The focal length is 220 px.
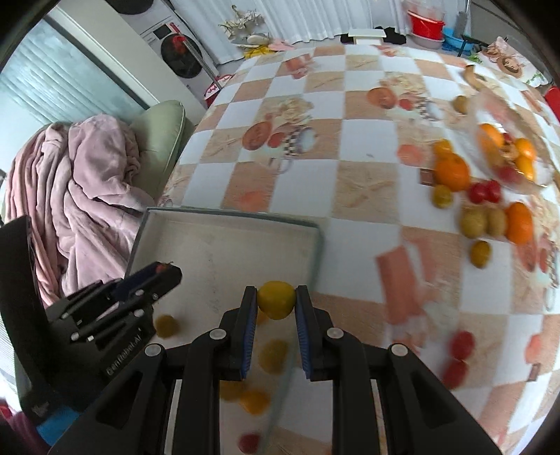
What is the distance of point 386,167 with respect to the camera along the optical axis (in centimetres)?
18.1

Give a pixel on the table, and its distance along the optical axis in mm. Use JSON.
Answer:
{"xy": [364, 133], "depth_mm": 203}

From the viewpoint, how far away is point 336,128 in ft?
0.72

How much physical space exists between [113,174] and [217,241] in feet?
1.43

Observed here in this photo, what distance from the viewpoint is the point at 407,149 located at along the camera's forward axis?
0.18 meters

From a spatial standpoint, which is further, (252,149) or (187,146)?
(187,146)

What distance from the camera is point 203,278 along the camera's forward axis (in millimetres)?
207

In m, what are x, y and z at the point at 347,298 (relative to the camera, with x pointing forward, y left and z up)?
(0.160, -0.058, -0.047)

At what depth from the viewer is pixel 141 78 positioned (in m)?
0.71

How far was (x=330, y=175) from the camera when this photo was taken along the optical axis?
0.660 feet

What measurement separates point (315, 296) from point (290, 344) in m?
0.04

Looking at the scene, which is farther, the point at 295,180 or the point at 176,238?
the point at 176,238

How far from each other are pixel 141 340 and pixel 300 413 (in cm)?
14.0

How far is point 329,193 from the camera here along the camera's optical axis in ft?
0.64

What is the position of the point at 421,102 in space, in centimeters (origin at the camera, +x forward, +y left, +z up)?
(18.7, -19.0, 17.6)

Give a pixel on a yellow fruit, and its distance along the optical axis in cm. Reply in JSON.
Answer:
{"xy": [276, 299], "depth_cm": 10.6}

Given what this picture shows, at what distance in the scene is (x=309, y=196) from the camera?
20.3cm

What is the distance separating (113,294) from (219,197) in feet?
0.53
